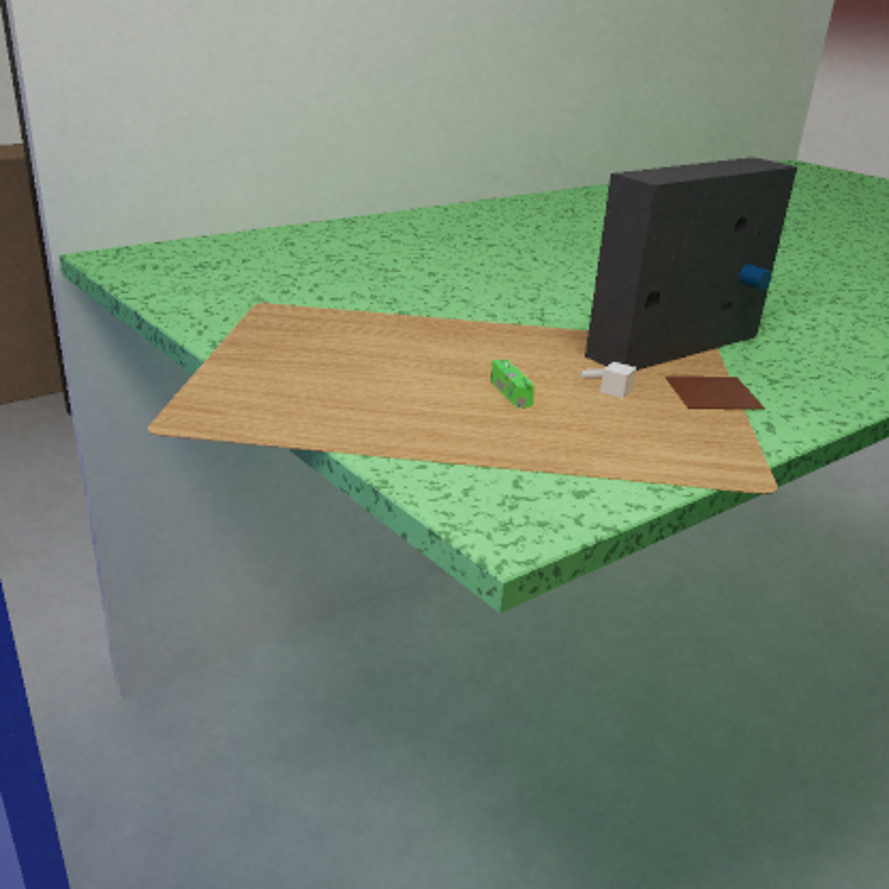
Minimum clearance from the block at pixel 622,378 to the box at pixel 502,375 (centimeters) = 8.0
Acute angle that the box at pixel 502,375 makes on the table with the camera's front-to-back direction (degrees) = 21
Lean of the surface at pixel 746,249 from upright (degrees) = 0
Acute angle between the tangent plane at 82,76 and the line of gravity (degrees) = 0
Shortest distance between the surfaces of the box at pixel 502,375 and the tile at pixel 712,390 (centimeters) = 14.8
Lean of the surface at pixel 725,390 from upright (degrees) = 90
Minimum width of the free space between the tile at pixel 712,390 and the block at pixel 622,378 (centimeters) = 4.2
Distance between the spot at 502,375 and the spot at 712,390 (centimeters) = 21.0
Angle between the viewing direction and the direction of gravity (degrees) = 63
